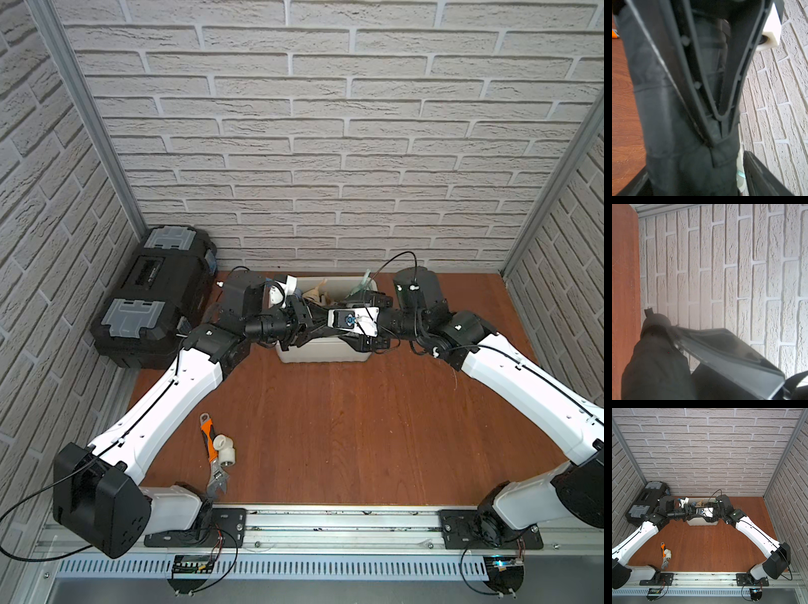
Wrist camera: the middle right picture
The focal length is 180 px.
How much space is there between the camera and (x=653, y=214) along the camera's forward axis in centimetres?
76.2

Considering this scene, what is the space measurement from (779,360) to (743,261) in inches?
13.79

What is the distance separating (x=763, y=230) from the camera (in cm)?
71.0

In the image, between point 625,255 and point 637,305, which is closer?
point 625,255

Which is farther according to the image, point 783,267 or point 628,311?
point 783,267

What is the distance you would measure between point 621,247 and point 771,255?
0.505 metres

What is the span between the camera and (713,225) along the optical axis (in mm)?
733

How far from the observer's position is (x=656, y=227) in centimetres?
76.1

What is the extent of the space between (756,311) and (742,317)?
5.0 cm

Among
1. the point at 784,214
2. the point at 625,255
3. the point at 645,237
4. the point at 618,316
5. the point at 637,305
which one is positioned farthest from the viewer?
the point at 645,237

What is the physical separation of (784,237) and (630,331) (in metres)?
0.597

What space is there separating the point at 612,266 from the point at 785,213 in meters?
0.579

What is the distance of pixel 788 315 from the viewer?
0.686 m

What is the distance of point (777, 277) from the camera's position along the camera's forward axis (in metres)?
0.697

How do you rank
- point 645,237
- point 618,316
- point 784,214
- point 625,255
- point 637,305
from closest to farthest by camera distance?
1. point 618,316
2. point 625,255
3. point 637,305
4. point 784,214
5. point 645,237

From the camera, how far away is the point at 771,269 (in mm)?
700

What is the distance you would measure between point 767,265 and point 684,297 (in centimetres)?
30.6

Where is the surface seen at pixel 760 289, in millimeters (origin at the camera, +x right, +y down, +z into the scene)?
(163, -34, 702)

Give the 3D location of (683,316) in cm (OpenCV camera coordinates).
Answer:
(-11.3, 5.8, 73.2)

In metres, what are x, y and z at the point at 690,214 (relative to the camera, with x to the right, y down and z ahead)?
(-0.086, -0.311, 0.746)

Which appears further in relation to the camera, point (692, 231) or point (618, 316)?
point (692, 231)

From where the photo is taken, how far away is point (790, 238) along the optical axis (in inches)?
27.51

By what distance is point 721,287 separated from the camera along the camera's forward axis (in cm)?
71.8
